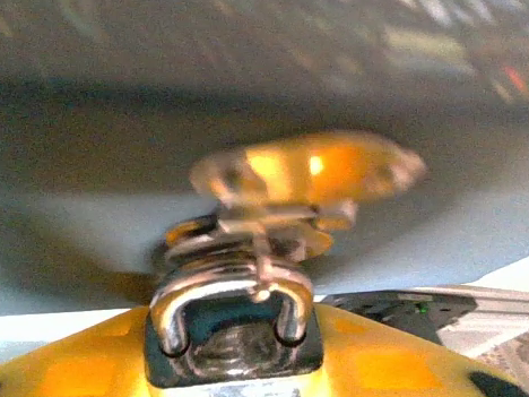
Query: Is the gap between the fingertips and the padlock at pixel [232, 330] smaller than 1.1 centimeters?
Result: No.
